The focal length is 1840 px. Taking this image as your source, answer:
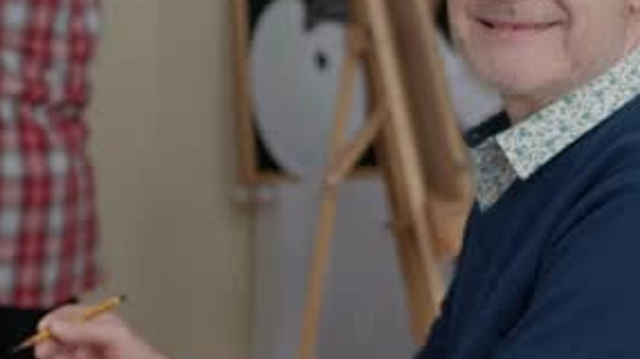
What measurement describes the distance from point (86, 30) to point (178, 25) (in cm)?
123

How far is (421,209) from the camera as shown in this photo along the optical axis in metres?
2.86

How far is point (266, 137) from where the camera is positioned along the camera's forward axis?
4.13m

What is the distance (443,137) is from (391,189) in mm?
138

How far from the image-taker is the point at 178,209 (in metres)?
4.06

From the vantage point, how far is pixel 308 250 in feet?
12.6

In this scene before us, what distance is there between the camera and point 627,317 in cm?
134

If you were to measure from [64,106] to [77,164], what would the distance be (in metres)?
0.10

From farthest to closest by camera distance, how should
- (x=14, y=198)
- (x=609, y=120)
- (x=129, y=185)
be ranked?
(x=129, y=185) > (x=14, y=198) > (x=609, y=120)

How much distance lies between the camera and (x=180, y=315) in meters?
4.11

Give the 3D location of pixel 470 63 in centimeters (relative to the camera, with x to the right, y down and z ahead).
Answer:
(13, -10, 159)

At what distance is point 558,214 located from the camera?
56.8 inches

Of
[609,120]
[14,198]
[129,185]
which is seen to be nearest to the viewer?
[609,120]

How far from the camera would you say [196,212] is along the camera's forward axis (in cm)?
409

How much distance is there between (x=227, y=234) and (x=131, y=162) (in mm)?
341

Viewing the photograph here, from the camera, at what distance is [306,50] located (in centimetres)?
420

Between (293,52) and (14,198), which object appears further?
(293,52)

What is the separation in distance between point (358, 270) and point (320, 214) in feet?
0.42

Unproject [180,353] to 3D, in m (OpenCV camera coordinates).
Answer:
(-0.31, 0.39, 4.11)

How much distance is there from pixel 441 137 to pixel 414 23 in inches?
7.9

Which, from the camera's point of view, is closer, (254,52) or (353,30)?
(353,30)

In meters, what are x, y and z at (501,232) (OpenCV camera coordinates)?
(0.15, 0.04, 1.55)

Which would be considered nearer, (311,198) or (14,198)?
(14,198)
